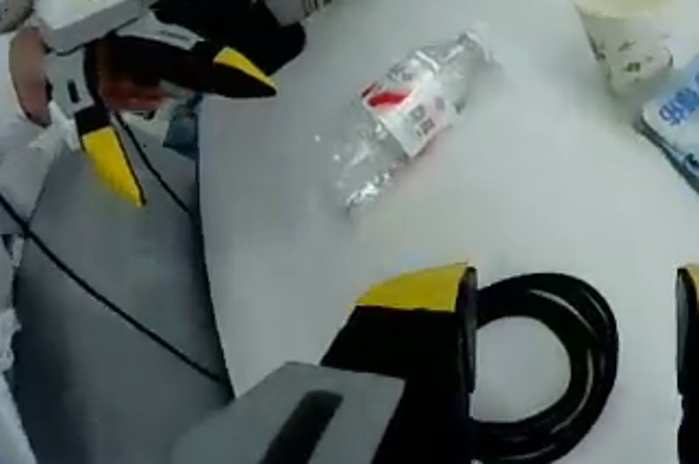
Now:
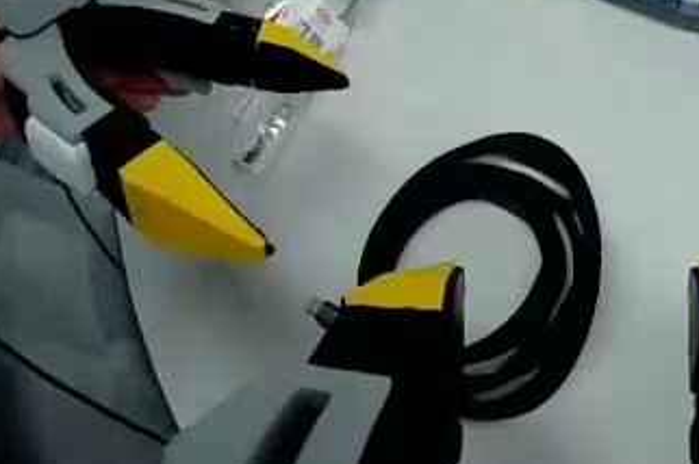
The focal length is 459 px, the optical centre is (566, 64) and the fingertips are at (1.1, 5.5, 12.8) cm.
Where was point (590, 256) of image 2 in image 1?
[604, 385]
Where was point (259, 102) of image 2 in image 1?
[365, 170]
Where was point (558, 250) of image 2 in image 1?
[583, 376]
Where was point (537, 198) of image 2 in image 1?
[578, 333]
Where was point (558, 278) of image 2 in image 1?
[578, 398]
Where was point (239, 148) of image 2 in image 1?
[342, 199]
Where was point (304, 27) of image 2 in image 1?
[421, 112]
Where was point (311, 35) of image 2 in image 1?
[426, 119]
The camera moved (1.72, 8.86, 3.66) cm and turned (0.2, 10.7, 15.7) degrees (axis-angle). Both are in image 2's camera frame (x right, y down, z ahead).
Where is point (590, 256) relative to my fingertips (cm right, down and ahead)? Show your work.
In image 1: (604, 385)
Lens distortion: too large to triangulate
Depth by eye ≈ 14.1 cm
Right of the camera ≈ 0.8 cm
Down from the camera ≈ 6.3 cm
Offset = (right, down, depth) − fingertips = (0.8, 6.3, 14.1) − (1.1, 5.5, 12.8) = (-0.3, 0.8, 1.3) cm
Between the fingers? maybe
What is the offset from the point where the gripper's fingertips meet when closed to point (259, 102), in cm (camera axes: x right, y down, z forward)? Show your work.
In image 1: (365, 170)
Lens distortion: large, but it mostly cancels out here
Without the rotation = (365, 170) rotated by (-0.2, -10.7, -15.7) degrees = (295, 251)
Parallax in y = 251 − 102 = 149 px
Pixels from centre = 251 − 64 = 187 px
Depth = (focal length × move down − pixels from centre × move ahead) / parallax = (459 × 8.86 − 187 × 3.66) / 149 = (4066.74 − 684.42) / 149 = 3382.32 / 149 = 22.7 cm
Right of the camera ≈ -18.2 cm
Down from the camera ≈ 2.3 cm
Offset = (right, down, depth) − fingertips = (-18.2, 2.3, 22.7) − (1.1, 5.5, 12.8) = (-19.3, -3.2, 9.9) cm
Between the fingers? no
